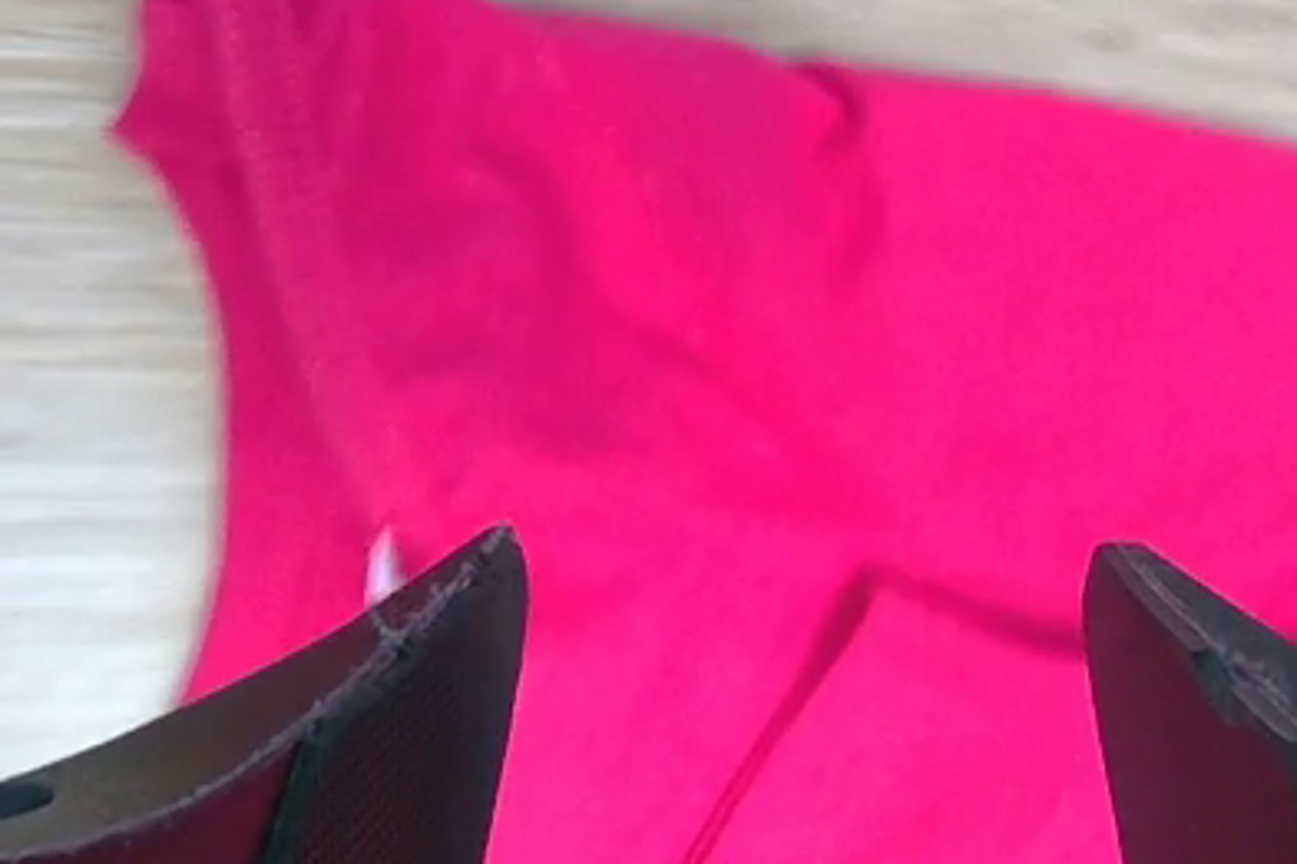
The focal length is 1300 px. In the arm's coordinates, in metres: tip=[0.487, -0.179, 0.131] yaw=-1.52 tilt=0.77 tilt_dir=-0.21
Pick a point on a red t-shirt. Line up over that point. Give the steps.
Red t-shirt: at (808, 352)
Where the gripper would land: (685, 424)
Error right in the picture ~ 0.025 m
Error up in the picture ~ 0.014 m
Picture right, in the arm's axes = (cos(yaw), sin(yaw)) = (cos(-1.52), sin(-1.52)) = (0.051, -0.999)
Picture up, in the arm's axes = (-sin(yaw), cos(yaw)) = (0.999, 0.051)
Move = error right * picture right + error up * picture up = 0.025 * (0.051, -0.999) + 0.014 * (0.999, 0.051) = (0.015, -0.024) m
Target = tip + move = (0.487, -0.179) + (0.015, -0.024) = (0.502, -0.203) m
Length of the move = sqrt(0.015**2 + (-0.024)**2) = 0.028 m
Lined up already (within 0.02 m)? 0.028 >= 0.02, so no
